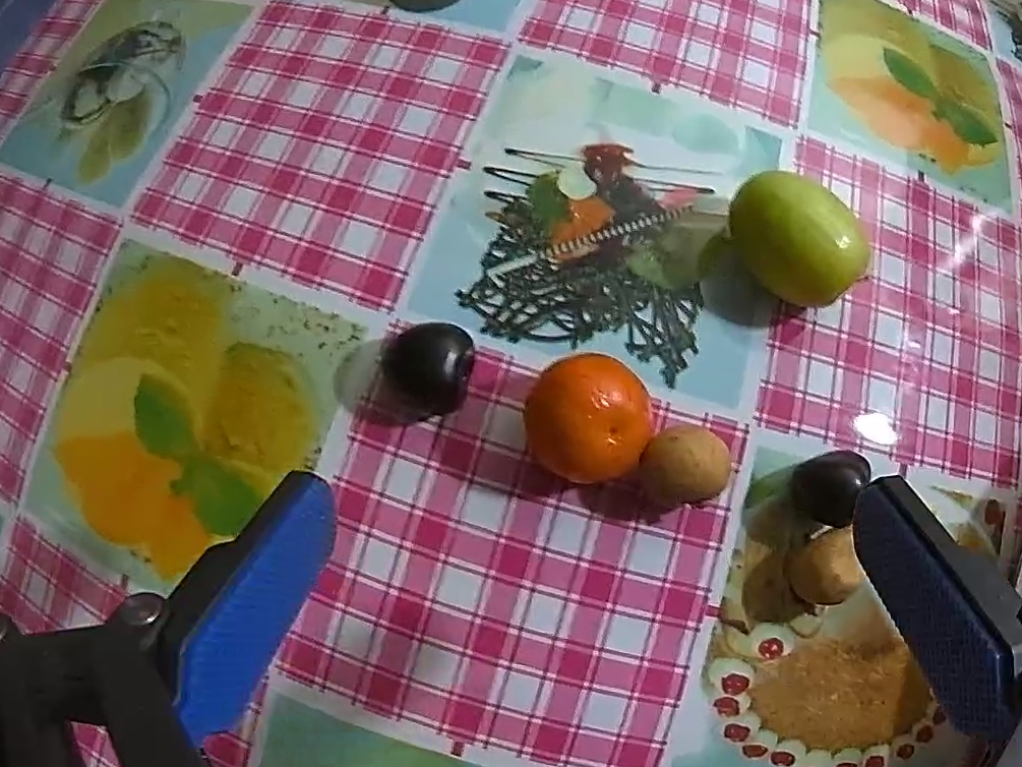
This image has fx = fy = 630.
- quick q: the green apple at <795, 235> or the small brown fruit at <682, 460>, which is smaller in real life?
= small brown fruit
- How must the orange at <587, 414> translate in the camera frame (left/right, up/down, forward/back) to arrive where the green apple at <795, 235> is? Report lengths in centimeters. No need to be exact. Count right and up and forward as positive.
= (6, 5, 2)
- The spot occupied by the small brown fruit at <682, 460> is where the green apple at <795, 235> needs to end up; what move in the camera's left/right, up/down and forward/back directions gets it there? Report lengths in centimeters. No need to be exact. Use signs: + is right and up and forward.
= (-4, -6, -2)
